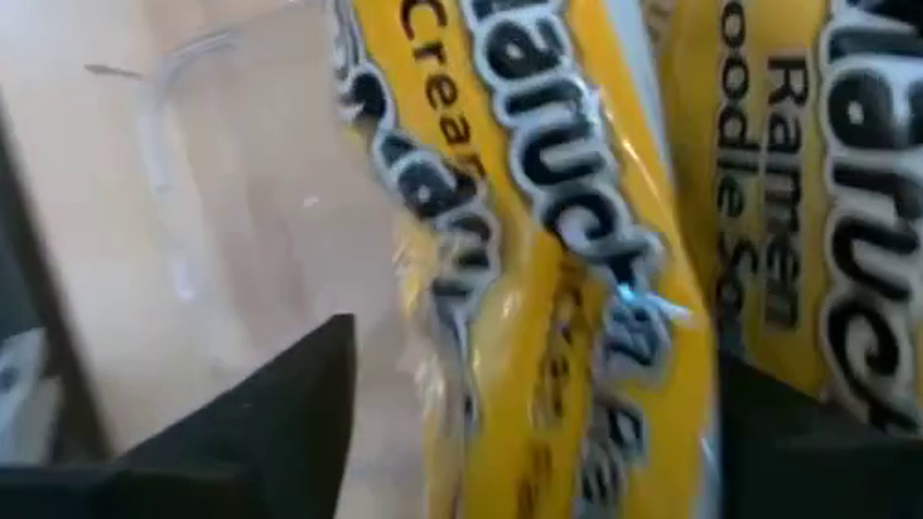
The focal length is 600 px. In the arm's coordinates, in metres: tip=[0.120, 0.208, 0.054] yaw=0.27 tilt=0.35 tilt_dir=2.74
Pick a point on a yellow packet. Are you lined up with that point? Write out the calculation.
Yellow packet: at (542, 240)
Going straight down, the gripper lands at: (476, 342)
Offset right in the picture ≈ 0.013 m
Offset up in the picture ≈ 0.024 m
Picture right, in the arm's axes = (cos(yaw), sin(yaw)) = (cos(0.27), sin(0.27)) = (0.964, 0.267)
Picture up, in the arm's axes = (-sin(yaw), cos(yaw)) = (-0.267, 0.964)
Move = offset right · picture right + offset up · picture up = 0.013 · (0.964, 0.267) + 0.024 · (-0.267, 0.964) = (0.006, 0.027) m
New position = tip + move = (0.120, 0.208) + (0.006, 0.027) = (0.126, 0.235) m
Distance to move = √(0.006² + 0.027²) = 0.028 m
Lined up (within 0.02 m)? 0.028 ≥ 0.02, so no
